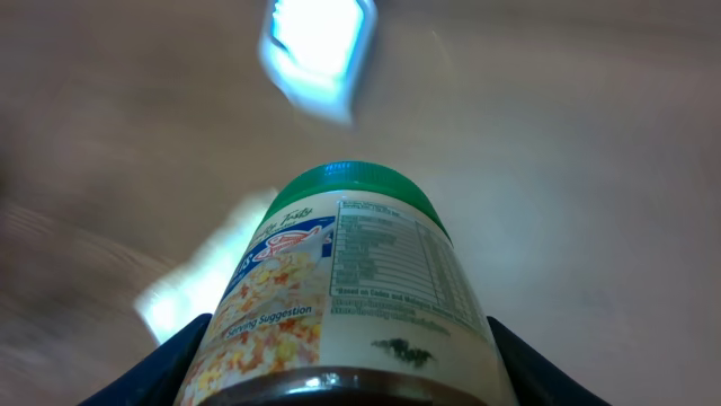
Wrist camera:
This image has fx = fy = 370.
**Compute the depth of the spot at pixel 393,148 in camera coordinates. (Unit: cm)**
42.0

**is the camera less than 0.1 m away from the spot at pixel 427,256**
Yes

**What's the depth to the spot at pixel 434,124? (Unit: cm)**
41.6

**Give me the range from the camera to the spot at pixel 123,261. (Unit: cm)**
46.8

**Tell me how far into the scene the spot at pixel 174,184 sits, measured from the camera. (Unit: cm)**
47.5

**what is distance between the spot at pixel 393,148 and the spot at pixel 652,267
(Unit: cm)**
27.8

